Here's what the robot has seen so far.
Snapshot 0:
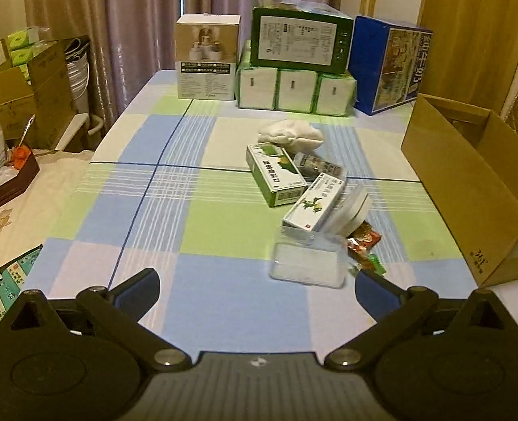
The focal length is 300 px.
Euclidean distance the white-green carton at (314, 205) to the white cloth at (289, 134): 137 millimeters
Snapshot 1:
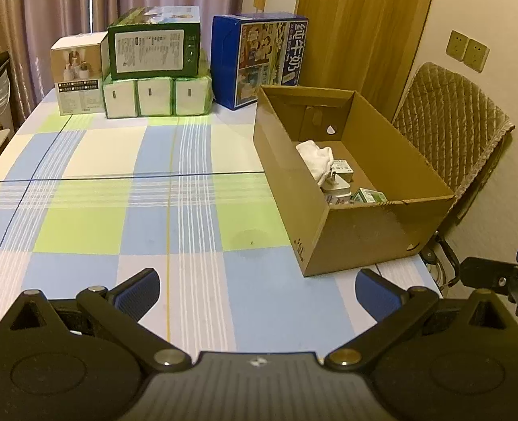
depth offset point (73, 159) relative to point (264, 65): -181 millimeters
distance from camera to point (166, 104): 630 millimeters
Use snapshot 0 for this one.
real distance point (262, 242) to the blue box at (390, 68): 516 millimeters
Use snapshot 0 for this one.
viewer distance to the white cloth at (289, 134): 460 millimeters
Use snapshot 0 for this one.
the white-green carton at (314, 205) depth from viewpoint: 385 millimeters
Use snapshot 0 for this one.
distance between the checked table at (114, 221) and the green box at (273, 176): 229 millimeters
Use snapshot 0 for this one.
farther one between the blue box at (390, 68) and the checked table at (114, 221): The blue box
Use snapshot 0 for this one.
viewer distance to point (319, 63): 550 millimeters
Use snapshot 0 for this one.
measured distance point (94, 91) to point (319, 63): 1450 millimeters
